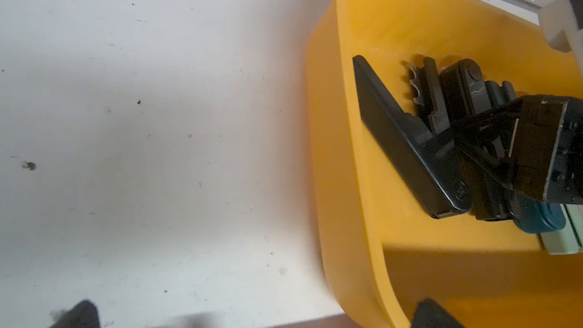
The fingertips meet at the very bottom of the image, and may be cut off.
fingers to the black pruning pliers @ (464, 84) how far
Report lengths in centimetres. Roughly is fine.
29

